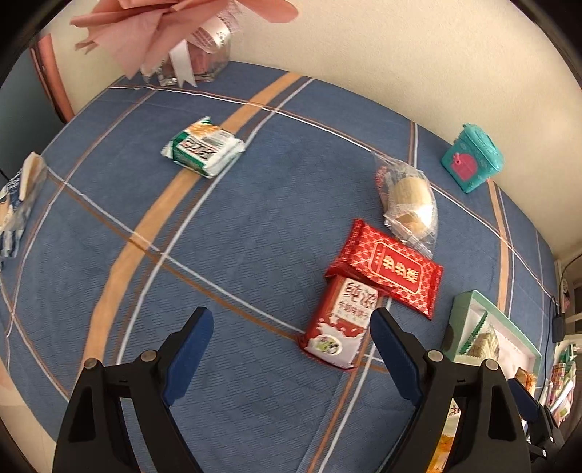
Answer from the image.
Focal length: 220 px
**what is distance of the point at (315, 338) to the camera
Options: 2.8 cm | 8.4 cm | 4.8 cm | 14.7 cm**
14.7 cm

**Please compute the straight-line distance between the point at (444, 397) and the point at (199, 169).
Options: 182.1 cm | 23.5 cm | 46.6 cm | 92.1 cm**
23.5 cm

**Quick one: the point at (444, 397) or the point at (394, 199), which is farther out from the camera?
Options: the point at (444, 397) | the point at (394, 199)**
the point at (394, 199)

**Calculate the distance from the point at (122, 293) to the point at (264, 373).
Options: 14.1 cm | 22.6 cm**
14.1 cm

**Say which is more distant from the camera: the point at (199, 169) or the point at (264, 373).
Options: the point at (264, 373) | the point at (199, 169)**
the point at (199, 169)

